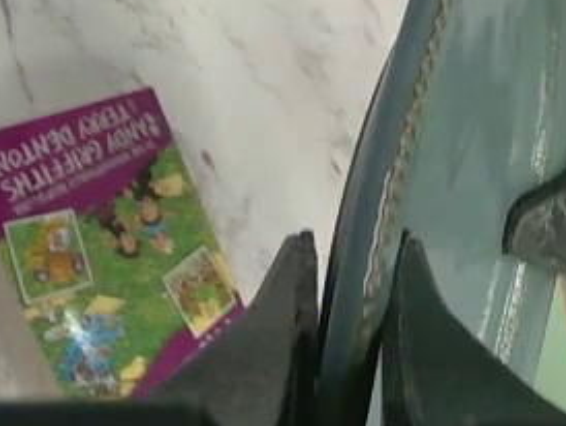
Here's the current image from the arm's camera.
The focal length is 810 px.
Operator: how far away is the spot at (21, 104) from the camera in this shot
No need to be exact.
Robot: That's 43 cm.
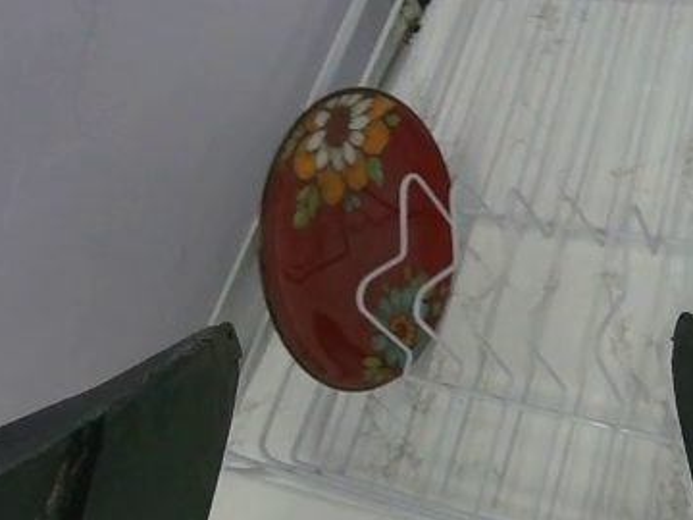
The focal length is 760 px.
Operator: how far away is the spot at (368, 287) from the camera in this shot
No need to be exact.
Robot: That's 41 cm.
